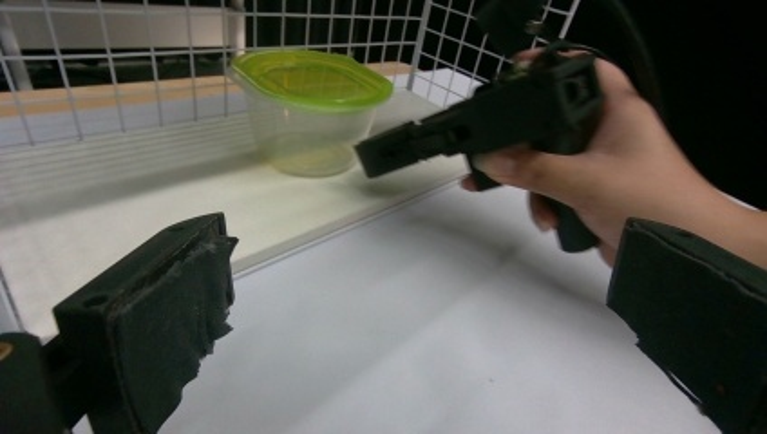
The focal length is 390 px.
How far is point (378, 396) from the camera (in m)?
0.177
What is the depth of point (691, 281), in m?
0.072
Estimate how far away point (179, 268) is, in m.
0.070
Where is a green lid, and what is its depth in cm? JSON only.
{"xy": [310, 102], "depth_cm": 23.3}
